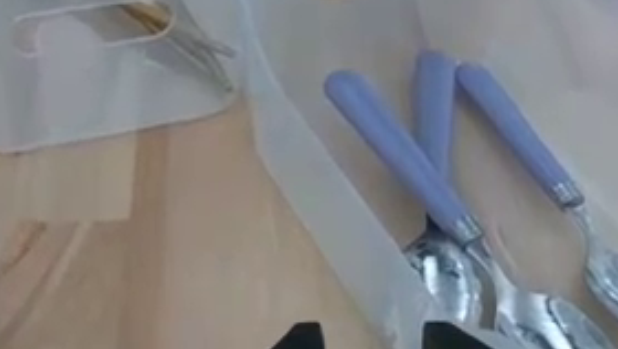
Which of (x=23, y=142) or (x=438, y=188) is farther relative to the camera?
(x=23, y=142)

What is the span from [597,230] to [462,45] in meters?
0.127

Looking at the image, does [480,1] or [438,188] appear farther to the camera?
[480,1]

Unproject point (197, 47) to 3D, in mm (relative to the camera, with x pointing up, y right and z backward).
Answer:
(52, -46, -298)

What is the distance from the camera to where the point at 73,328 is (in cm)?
25.5

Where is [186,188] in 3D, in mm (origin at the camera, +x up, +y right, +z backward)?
(-6, -52, -302)

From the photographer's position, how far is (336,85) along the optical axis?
0.313 metres

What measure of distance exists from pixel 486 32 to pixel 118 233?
0.226 m

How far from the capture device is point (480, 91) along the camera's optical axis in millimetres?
339

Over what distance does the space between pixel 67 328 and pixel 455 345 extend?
19.5cm

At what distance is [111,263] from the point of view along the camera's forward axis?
0.274m

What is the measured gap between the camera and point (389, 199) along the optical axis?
0.990ft

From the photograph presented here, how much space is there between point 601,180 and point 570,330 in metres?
0.099

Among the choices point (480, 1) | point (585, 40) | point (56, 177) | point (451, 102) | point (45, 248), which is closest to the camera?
point (45, 248)

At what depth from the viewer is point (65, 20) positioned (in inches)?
10.77

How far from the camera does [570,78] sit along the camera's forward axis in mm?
370

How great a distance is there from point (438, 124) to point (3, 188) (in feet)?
0.613

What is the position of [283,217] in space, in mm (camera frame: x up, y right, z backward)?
(-18, -10, -297)

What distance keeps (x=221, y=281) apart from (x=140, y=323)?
0.034 metres

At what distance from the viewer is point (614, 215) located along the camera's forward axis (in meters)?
0.310

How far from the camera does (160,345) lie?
0.828ft

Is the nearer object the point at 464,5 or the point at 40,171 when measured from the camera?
the point at 40,171

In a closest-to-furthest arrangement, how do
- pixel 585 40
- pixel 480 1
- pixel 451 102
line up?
pixel 451 102 → pixel 585 40 → pixel 480 1
